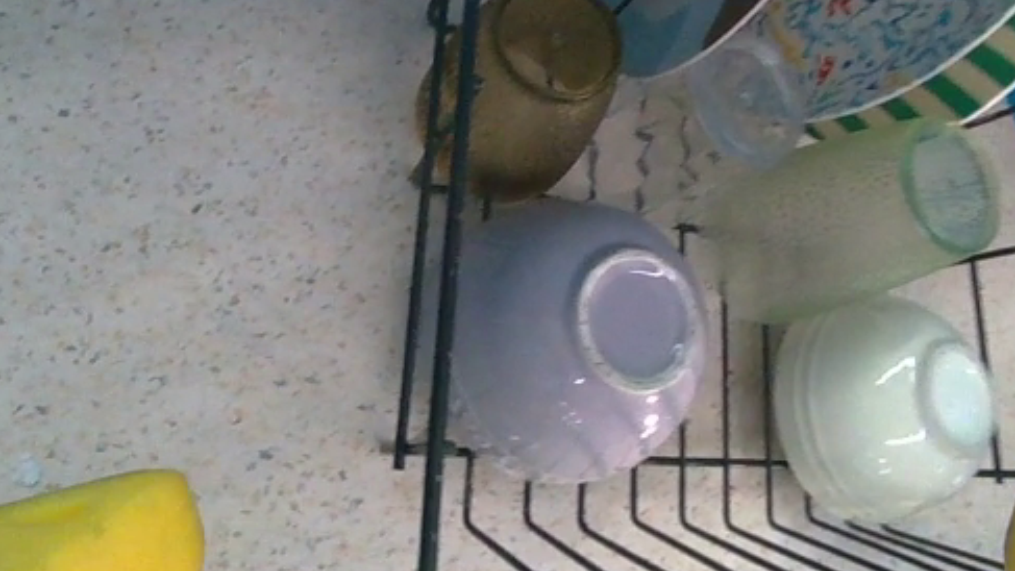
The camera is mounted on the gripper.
Query: Working left-to-right across the frame, which of the small brown cup at (x=528, y=78) and the pale translucent cup at (x=849, y=213) gets handled last, the small brown cup at (x=528, y=78) or the pale translucent cup at (x=849, y=213)?
1: the pale translucent cup 2: the small brown cup
Result: 1: the pale translucent cup
Query: Should the camera pan right to bring the white bowl at (x=880, y=399) to the centre of the shot?
1: yes 2: no
Result: 1: yes
Query: Is the white bowl at (x=880, y=399) closest to the right or left edge of the photo?
1: right 2: left
Result: 1: right
Query: From this camera angle, which side of the pale translucent cup at (x=849, y=213) should you search to find the small brown cup at (x=528, y=78): right or left?
1: left 2: right
Result: 1: left
